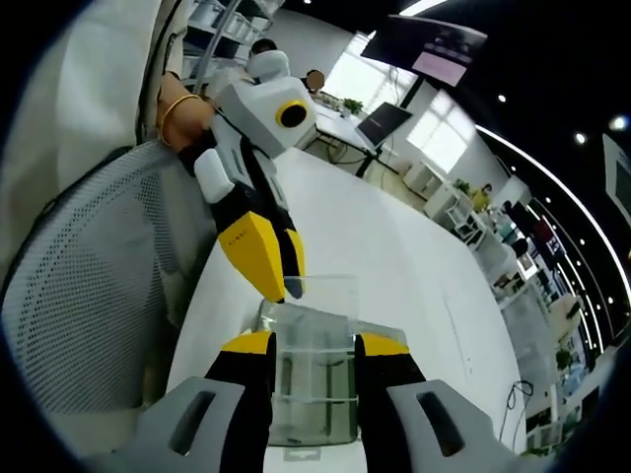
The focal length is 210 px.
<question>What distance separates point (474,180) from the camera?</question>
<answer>Looks like 174 inches.</answer>
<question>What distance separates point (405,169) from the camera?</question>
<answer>Looks like 181 inches.</answer>
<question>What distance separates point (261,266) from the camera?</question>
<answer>Looks like 4 inches.</answer>
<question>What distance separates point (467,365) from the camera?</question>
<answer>Looks like 14 inches.</answer>
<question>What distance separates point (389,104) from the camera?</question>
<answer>Looks like 32 inches.</answer>
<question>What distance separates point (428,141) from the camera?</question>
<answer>Looks like 161 inches.</answer>
